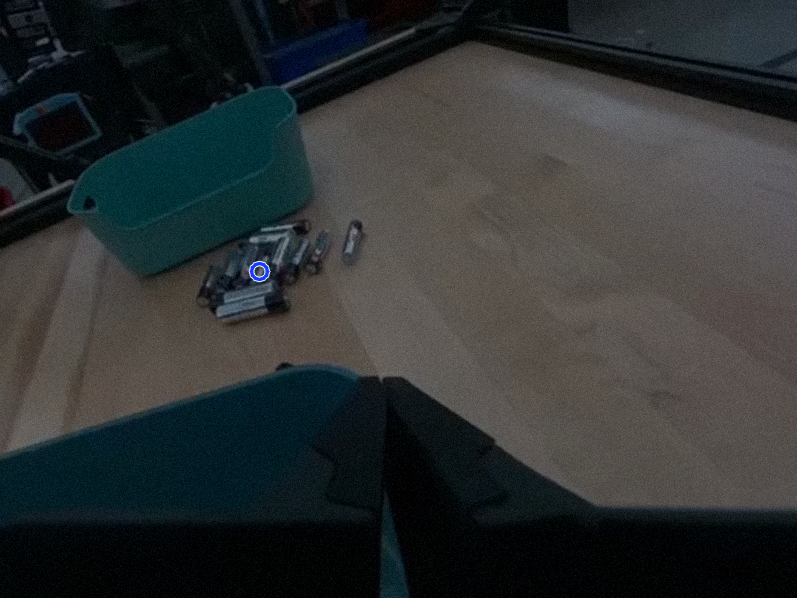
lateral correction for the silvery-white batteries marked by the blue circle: left
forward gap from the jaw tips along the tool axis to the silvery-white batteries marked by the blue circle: 0.279 m
